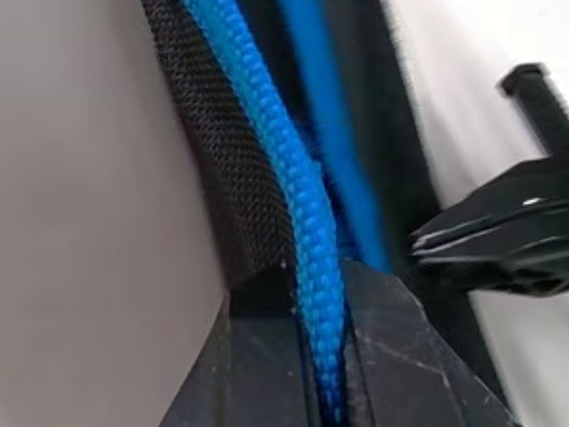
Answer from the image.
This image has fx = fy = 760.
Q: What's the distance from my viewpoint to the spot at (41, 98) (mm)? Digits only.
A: 148
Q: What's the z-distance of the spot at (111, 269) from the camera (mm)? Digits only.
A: 140
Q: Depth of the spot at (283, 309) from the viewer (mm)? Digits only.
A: 77
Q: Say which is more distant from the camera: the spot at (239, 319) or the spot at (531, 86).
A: spot at (531, 86)
